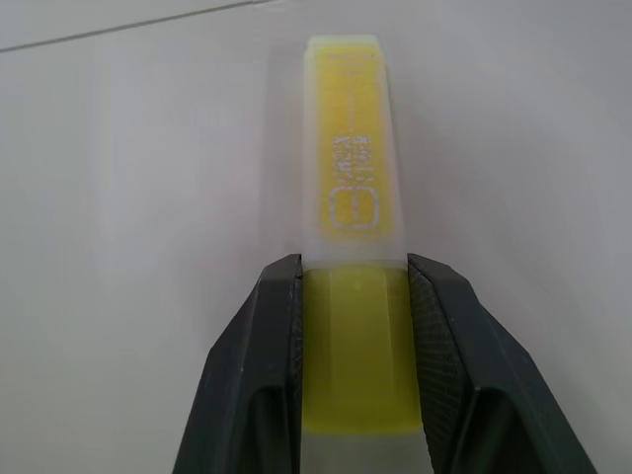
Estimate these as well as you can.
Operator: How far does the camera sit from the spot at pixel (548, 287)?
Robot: Maybe 10.2cm.
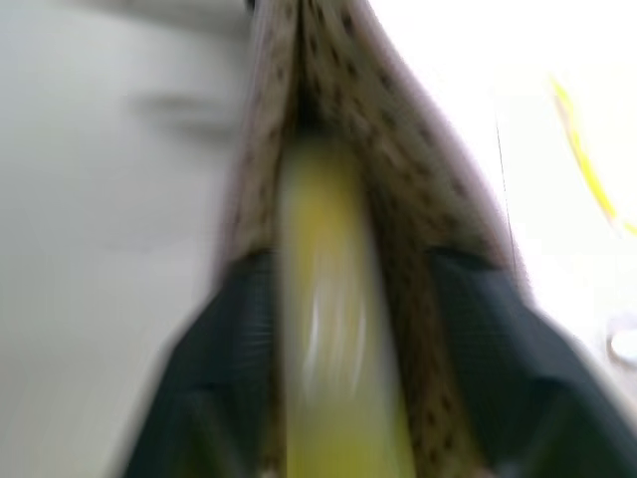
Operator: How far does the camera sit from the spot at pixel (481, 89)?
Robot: Maybe 34.2cm.
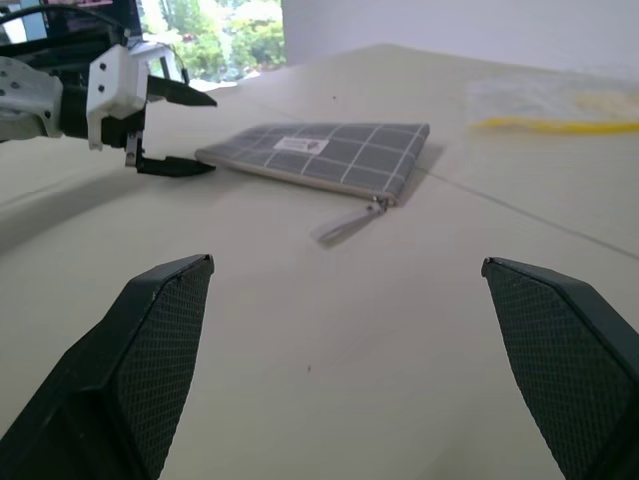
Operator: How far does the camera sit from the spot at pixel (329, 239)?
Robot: Maybe 28.8cm.
